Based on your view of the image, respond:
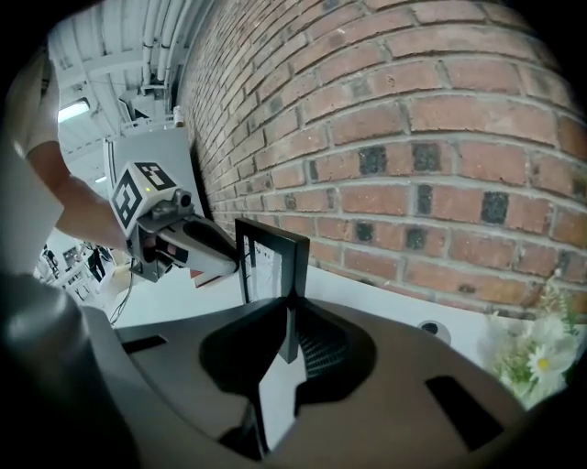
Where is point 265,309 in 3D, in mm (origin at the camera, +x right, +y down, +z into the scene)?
(-19, 52, 85)

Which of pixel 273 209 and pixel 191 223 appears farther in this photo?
pixel 273 209

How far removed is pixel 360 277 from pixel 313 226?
0.494 ft

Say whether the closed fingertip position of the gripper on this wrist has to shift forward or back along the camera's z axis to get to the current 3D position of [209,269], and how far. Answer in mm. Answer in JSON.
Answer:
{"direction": "forward", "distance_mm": 48}

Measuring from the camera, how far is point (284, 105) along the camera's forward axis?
24.1 cm

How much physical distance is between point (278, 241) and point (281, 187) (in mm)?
260

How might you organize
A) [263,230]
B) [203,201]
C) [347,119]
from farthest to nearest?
[203,201] → [347,119] → [263,230]

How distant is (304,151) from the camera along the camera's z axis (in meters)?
0.257

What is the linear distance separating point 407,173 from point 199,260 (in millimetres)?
296

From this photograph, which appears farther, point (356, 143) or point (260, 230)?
point (356, 143)

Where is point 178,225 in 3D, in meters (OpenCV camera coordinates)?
(-0.155, -0.008, 0.154)

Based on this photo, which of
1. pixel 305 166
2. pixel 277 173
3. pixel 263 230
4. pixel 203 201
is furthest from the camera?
pixel 203 201

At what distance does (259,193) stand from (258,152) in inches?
4.87

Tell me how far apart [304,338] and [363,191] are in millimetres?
217

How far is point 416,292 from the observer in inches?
7.38

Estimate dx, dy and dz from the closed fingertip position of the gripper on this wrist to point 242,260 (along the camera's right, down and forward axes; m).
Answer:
(-0.054, -0.019, 0.049)

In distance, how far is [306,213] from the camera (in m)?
0.313

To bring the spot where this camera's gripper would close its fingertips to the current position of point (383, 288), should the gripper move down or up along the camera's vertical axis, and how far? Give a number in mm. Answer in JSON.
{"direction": "down", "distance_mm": 58}

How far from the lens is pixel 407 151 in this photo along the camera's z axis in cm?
14.3

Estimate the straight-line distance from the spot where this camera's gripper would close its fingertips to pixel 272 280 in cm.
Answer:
2.2

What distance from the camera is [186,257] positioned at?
0.142m

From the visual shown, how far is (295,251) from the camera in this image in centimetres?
10.3

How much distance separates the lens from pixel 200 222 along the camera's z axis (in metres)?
0.190

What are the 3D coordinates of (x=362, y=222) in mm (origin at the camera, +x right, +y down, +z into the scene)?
(119, -17, 229)

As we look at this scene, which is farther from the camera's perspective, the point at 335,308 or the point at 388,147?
the point at 388,147

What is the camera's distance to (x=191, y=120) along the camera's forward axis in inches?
29.69

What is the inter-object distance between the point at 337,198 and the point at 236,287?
31.2 centimetres
